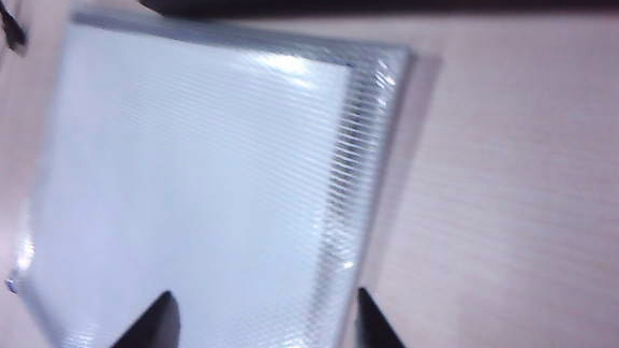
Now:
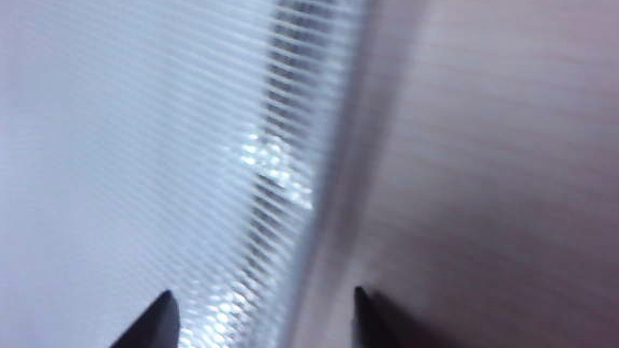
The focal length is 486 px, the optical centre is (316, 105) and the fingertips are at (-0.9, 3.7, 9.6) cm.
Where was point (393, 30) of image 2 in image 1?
[398, 161]
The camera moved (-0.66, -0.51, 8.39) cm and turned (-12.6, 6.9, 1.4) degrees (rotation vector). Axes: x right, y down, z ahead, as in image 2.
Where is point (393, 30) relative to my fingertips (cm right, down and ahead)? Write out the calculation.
Match in image 1: (398, 161)
Lens distortion: small
Corrected for the turn = (398, 161) rotated by (12.6, -6.9, -1.4) degrees = (338, 52)
Parallax in x = 338 - 393 = -55 px
Pixels from centre = 338 - 316 = 22 px
Depth = (focal length * move right - pixels from centre * move ahead) / parallax = (486 * (-0.66) - 22 * 8.39) / (-55) = (-320.76 - 184.58) / (-55) = -505.34 / (-55) = 9.2 cm
Right of the camera = (x - centre x) * depth / focal length = (393 - 316) * 9.2 / 486 = 1.5 cm
Down from the camera = (y - centre y) * depth / focal length = (30 - 105) * 9.2 / 486 = -1.4 cm
Offset = (right, down, depth) - fingertips = (1.5, -1.4, 9.2) - (-0.9, 3.7, 9.6) = (2.4, -5.1, -0.4) cm
Would closing now pinch that exact spot? no
